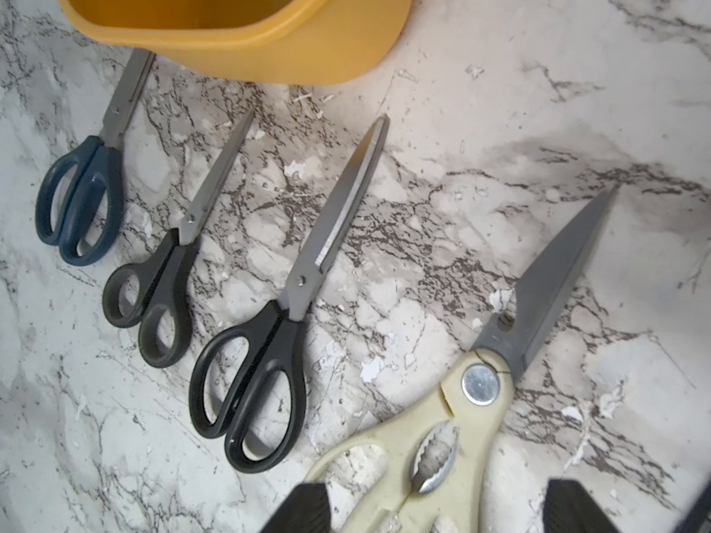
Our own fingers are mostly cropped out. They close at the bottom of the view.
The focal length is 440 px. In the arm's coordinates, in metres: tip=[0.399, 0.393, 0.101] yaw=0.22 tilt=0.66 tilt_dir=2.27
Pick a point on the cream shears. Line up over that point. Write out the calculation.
Cream shears: at (479, 384)
Where the gripper would land: (489, 430)
Offset right in the picture ≈ -0.004 m
Offset up in the picture ≈ 0.016 m
Picture right, in the arm's axes = (cos(yaw), sin(yaw)) = (cos(0.22), sin(0.22)) = (0.976, 0.218)
Picture up, in the arm's axes = (-sin(yaw), cos(yaw)) = (-0.218, 0.976)
Move = offset right × picture right + offset up × picture up = -0.004 × (0.976, 0.218) + 0.016 × (-0.218, 0.976) = (-0.007, 0.015) m
Goal = tip + move = (0.399, 0.393) + (-0.007, 0.015) = (0.392, 0.408) m
Distance to move = √((-0.007)² + 0.015²) = 0.017 m
Lined up already (within 0.02 m)? 0.017 < 0.02, so yes
